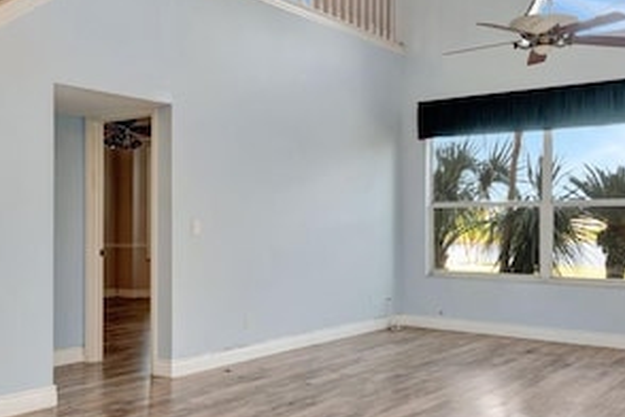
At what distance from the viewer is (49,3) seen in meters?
4.47

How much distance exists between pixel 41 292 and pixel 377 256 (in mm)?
4040

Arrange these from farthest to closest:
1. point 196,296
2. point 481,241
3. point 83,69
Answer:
point 481,241, point 196,296, point 83,69

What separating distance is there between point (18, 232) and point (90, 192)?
1.68 meters

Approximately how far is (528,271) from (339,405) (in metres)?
3.44

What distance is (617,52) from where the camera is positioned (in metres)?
6.65

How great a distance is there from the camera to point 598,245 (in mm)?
6845

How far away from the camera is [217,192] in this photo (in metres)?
5.71

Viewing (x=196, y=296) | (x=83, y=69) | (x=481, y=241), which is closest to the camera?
(x=83, y=69)

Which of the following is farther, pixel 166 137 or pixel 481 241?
pixel 481 241

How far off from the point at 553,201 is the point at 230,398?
411cm

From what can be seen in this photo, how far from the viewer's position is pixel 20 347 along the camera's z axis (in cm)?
428

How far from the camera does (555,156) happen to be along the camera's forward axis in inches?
280

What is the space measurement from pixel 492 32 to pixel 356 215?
7.79 feet

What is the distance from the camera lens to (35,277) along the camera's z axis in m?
4.36

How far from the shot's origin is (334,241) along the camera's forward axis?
698 cm

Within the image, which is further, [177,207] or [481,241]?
[481,241]

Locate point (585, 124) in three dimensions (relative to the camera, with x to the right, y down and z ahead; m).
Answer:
(2.65, -0.81, 6.75)

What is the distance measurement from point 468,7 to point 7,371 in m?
5.75

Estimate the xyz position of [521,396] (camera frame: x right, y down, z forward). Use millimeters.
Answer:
(1443, 1299, 4755)

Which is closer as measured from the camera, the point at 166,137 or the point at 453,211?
the point at 166,137

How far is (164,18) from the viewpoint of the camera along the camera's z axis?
524 cm

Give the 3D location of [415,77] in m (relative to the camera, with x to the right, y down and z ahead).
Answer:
(1.17, -1.47, 7.86)
